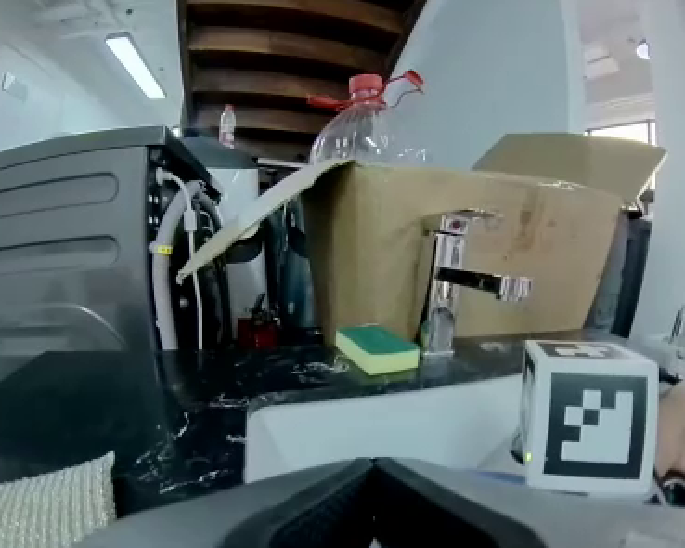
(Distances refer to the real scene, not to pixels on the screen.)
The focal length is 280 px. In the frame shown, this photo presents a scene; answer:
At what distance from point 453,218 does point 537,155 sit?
2.160 feet

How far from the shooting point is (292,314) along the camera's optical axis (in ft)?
4.372

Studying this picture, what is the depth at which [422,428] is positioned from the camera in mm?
270

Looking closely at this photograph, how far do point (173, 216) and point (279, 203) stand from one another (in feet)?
0.785

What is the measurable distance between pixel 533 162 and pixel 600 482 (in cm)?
85.4

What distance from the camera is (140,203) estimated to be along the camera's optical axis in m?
0.373

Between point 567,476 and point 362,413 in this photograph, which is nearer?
point 567,476

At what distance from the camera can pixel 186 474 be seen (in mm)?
125

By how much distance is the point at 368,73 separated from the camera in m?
1.587

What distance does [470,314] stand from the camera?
0.394 m

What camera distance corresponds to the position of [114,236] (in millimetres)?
367

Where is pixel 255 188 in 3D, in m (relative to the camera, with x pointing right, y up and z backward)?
(-0.375, 0.372, -1.188)

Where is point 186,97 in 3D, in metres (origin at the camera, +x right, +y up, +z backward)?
(-0.995, 1.144, -1.576)

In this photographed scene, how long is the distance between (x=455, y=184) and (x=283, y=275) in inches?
45.99

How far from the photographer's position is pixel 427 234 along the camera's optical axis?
32.9 centimetres

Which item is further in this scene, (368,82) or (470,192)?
(368,82)

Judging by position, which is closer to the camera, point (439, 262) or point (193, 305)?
point (439, 262)
